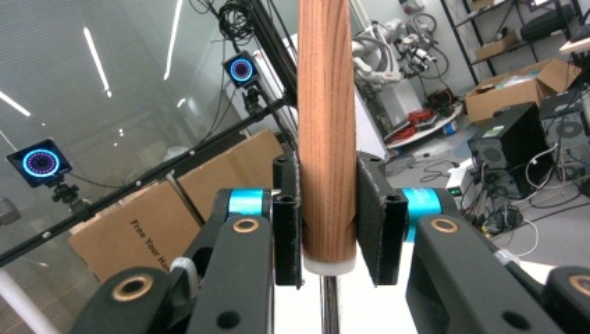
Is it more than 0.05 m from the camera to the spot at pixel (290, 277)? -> yes
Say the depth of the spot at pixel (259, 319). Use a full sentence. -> From the viewpoint of this photo, the spot at pixel (259, 319) is 0.04 m away.
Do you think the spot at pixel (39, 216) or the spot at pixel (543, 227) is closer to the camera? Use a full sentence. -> Checking the spot at pixel (39, 216) against the spot at pixel (543, 227), the one with less depth is the spot at pixel (543, 227).
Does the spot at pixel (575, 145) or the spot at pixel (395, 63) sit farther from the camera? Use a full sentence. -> From the camera's viewpoint, the farther of the spot at pixel (575, 145) and the spot at pixel (395, 63) is the spot at pixel (395, 63).
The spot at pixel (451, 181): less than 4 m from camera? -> yes
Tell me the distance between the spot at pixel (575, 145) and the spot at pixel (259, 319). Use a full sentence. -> A string stretched from the spot at pixel (575, 145) to the spot at pixel (259, 319) would measure 1.82 m.
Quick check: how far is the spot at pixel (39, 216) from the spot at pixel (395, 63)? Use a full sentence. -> From the spot at pixel (39, 216) to the spot at pixel (395, 63) it is 3.33 m.
